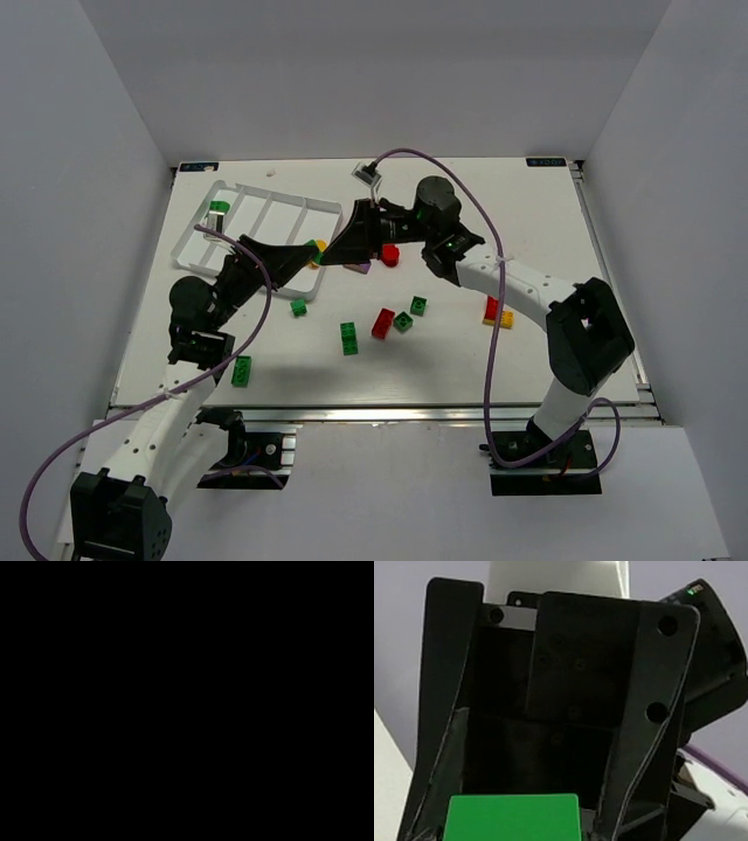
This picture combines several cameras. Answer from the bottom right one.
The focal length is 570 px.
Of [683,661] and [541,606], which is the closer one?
[683,661]

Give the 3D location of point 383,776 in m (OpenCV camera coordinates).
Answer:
(-0.244, 0.103, 0.764)

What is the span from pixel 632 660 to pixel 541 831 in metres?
0.099

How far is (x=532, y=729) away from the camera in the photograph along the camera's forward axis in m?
0.231

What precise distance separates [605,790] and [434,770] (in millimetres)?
56

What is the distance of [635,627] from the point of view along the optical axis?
0.724 feet

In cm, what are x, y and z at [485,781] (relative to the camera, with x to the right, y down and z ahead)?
(-3.1, 3.4, 23.1)

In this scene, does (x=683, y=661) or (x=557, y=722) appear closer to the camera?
(x=683, y=661)

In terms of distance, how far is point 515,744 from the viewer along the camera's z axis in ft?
0.760

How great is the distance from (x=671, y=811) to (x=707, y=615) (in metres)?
0.116

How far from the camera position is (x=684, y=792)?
341mm

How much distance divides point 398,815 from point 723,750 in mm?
456

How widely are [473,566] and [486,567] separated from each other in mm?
21

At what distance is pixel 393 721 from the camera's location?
0.911 m

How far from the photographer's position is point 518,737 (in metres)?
0.232

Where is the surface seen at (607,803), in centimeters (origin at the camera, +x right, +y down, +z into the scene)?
(1.5, 3.2, 17.6)

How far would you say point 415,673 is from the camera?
91.0 cm

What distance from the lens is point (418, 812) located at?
0.172 m

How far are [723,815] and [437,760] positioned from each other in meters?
0.228

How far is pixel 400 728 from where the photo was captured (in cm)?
91.2
